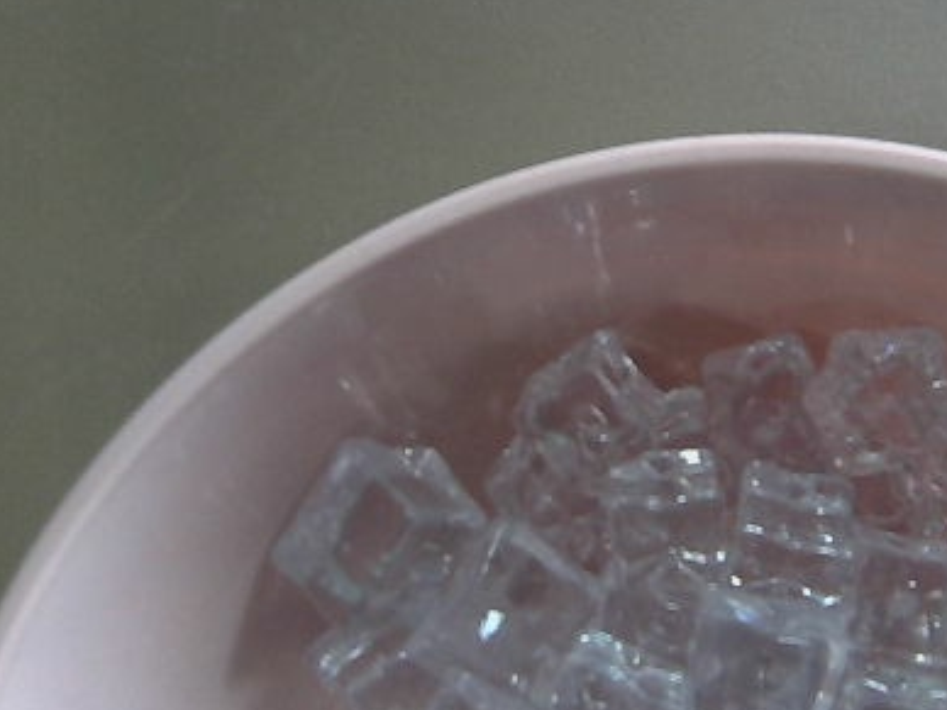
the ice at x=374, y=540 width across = 0.027 metres
